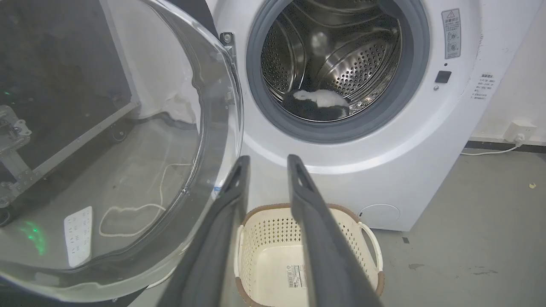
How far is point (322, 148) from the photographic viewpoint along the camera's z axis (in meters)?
0.508

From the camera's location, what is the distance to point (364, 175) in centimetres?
51.2

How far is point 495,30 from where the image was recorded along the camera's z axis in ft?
1.013

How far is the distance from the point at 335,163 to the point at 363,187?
0.327 feet

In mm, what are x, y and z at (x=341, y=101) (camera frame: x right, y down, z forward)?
(209, -141, 613)

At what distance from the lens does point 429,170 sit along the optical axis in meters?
0.478

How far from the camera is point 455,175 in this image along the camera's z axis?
847 millimetres

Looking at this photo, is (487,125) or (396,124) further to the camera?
(487,125)

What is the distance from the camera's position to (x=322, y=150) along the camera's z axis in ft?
1.675

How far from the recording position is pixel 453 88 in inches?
15.10

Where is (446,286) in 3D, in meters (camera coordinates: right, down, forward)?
(0.459, 0.360, 0.517)

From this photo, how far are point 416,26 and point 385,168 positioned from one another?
11.71 inches

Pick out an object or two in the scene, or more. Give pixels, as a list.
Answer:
- pale sticker (79,235)

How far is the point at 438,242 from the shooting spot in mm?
619

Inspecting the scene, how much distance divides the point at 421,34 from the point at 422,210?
450mm

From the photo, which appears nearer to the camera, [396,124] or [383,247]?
[396,124]

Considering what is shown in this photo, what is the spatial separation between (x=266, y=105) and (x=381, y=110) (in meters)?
0.248

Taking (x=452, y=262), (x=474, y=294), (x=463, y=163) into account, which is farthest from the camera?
(x=463, y=163)
